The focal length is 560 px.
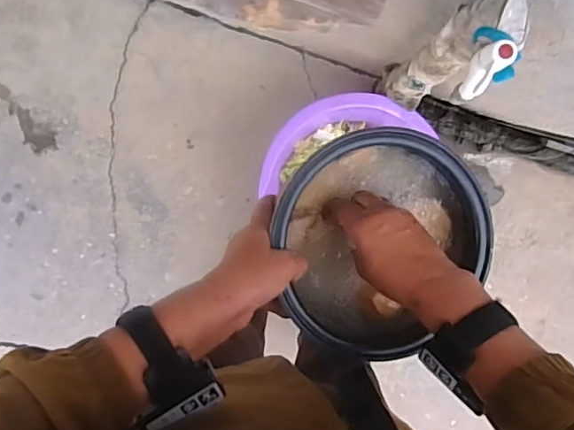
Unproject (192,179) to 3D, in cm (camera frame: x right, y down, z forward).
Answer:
(-21.3, -8.1, 125.9)

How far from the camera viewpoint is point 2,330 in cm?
127.7

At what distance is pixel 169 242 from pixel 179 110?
30.1 cm

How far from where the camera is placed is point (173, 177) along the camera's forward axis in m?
1.257

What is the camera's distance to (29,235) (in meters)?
1.275

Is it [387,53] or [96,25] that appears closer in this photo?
[387,53]

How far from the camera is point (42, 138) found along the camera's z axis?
1247 mm

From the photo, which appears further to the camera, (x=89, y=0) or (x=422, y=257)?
(x=89, y=0)

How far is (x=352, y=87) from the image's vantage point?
122.7 cm

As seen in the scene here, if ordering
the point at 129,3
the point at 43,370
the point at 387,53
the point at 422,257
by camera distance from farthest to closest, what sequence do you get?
the point at 129,3 → the point at 387,53 → the point at 422,257 → the point at 43,370

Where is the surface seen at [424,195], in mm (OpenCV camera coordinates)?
(133, -19, 541)

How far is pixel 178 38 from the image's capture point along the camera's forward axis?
121.1cm

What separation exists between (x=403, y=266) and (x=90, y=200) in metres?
0.971

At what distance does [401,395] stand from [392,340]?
83.2cm

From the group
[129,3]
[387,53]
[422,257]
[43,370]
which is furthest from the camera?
[129,3]

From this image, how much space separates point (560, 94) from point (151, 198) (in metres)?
0.847

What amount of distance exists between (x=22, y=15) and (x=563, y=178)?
1.251m

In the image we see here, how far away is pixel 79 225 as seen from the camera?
1266 mm

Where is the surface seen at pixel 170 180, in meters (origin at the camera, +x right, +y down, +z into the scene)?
(-0.263, -0.077, 1.259)

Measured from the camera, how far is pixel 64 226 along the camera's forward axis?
1271 millimetres

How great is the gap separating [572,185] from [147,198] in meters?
0.953

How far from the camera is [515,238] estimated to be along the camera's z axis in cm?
129.9
